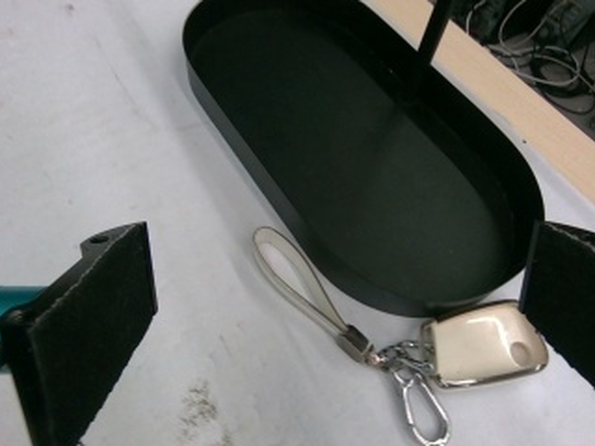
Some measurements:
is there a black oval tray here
Yes
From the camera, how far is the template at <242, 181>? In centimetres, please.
No template in view
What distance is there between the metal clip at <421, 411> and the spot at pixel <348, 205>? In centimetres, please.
About 12.4 centimeters
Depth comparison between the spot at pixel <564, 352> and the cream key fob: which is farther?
The cream key fob
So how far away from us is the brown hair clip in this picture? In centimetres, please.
No brown hair clip visible
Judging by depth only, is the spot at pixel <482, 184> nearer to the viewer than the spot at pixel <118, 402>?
No
